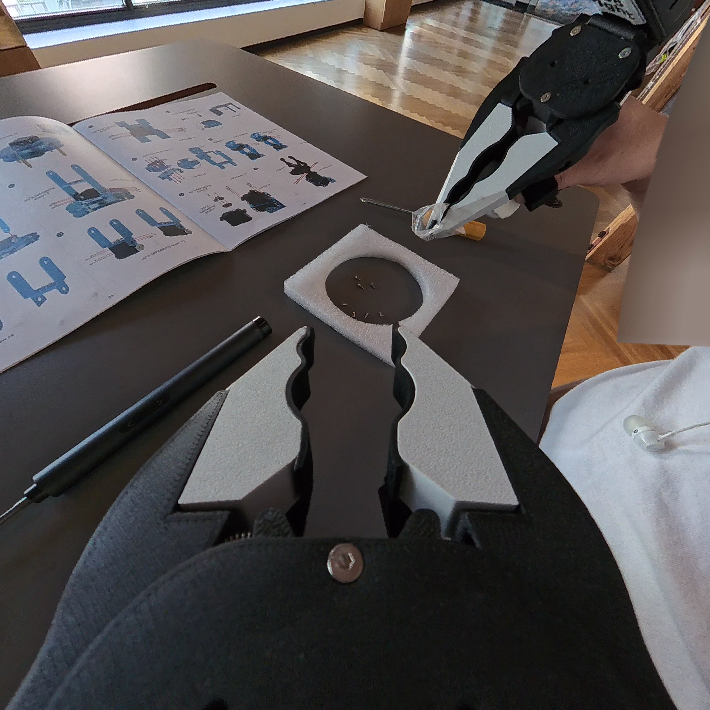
Query: How far do you reckon the white foam square seen at (434, 284) is from the black pen-shaped screwdriver seen at (154, 407)?
Result: 23.7 cm
Query: Estimate how far from the lens the yellow handle seen at (474, 231) is.
Result: 33.0 cm
Query: What distance is the bag seen at (424, 225) from the camera at?
Result: 25.7 cm
Query: What is the distance between the camera and the black pen-shaped screwdriver seen at (154, 407)?
Result: 18.4 cm
Query: What's the distance from my viewpoint to the white foam square seen at (434, 284)?
Result: 27.4 cm
Query: camera to the open instruction booklet seen at (115, 192) distance pls
Result: 28.3 cm
Query: From the camera's point of view, is pixel (450, 211) or pixel (88, 465) farther away?
Result: Pixel (450, 211)
